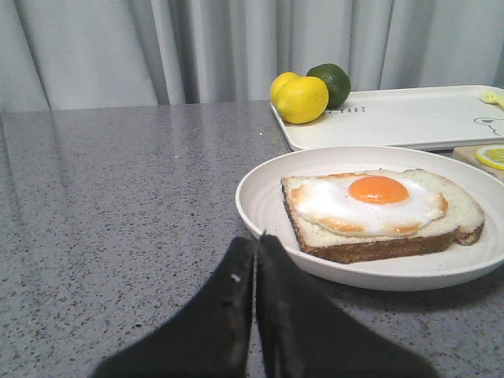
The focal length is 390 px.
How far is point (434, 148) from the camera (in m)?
0.43
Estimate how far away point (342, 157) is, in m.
0.38
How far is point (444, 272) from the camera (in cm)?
19.7
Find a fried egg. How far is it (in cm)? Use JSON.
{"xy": [371, 201], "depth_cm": 27.4}
